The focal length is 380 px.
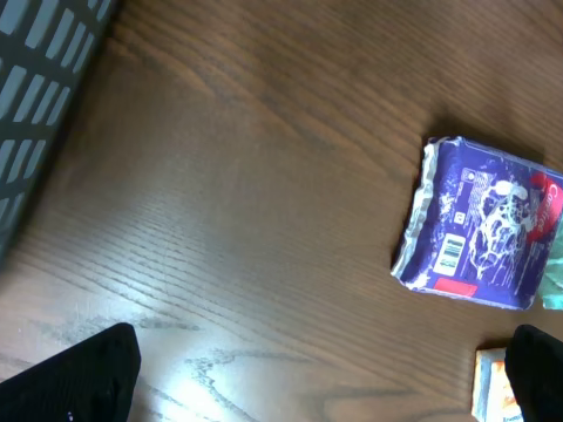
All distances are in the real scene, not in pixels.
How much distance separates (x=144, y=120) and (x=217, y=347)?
0.198m

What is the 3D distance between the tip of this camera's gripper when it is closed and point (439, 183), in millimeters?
238

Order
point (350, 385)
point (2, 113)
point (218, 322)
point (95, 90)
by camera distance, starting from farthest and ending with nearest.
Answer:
point (350, 385) → point (218, 322) → point (95, 90) → point (2, 113)

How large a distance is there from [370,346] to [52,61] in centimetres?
33.3

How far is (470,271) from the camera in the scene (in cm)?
29.4

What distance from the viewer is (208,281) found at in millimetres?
328

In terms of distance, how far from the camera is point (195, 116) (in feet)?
1.018

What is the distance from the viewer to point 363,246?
0.341 metres

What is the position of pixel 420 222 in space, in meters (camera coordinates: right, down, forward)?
(0.117, 0.009, 0.311)

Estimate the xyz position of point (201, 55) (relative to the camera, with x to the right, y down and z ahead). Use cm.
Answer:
(-6.2, -12.1, 30.5)

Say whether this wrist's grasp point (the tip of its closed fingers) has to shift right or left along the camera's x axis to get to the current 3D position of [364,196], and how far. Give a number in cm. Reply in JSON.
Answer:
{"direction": "right", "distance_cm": 6.5}

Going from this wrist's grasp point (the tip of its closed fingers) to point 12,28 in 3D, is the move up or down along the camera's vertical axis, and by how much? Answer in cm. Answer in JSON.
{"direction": "up", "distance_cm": 12.6}

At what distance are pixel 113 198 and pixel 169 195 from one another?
4.2 cm

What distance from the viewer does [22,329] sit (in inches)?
12.42

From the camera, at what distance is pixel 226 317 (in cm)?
33.4

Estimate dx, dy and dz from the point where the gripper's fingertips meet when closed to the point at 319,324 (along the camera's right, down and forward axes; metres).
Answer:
(0.026, 0.069, 0.251)

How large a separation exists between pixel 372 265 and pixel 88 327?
243 mm

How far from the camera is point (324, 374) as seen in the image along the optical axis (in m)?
0.352

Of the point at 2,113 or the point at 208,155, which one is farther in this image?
the point at 208,155

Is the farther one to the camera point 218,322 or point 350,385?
point 350,385

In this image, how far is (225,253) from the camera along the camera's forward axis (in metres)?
0.327

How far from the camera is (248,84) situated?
31.2cm

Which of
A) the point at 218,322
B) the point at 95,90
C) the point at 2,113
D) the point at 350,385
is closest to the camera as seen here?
the point at 2,113

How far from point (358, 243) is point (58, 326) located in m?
0.254

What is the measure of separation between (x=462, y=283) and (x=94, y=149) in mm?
308

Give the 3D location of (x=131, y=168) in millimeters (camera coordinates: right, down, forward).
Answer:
(-115, -33, 310)
